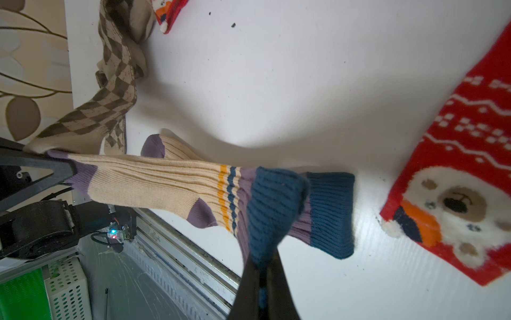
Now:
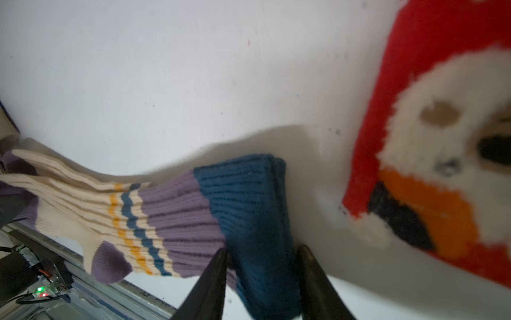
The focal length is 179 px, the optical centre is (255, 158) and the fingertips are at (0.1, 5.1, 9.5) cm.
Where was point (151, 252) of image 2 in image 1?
[232, 215]
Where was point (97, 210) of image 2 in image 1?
[205, 174]
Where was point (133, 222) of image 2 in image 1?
[230, 188]
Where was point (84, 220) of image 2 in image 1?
[183, 182]
